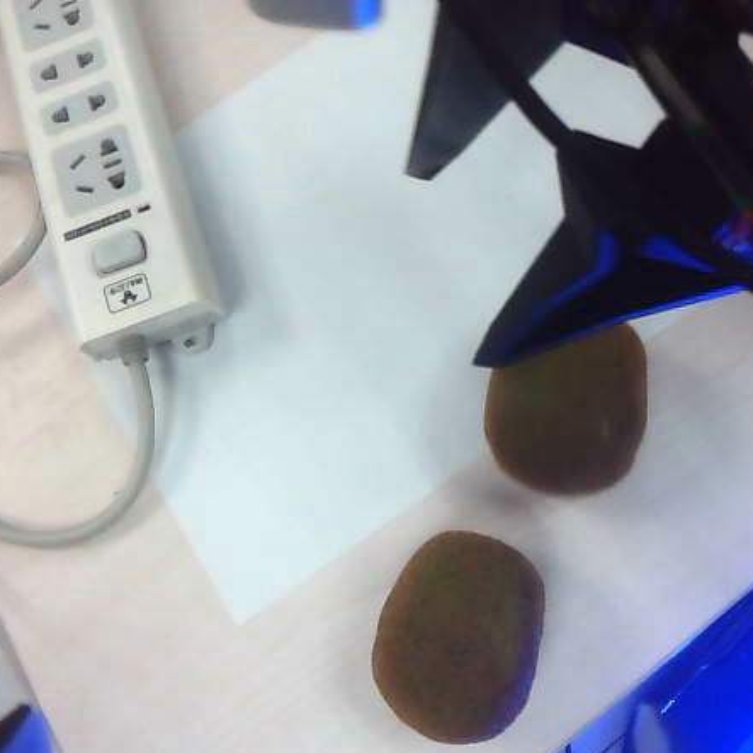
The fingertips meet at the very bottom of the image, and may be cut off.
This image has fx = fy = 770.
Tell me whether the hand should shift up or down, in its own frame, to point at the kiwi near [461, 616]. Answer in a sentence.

The gripper should go down.

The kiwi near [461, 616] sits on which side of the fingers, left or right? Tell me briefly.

Confirmed: right.

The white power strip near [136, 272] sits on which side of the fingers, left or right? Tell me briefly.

Confirmed: left.

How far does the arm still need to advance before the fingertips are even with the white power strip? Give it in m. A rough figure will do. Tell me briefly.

0.24 m forward.

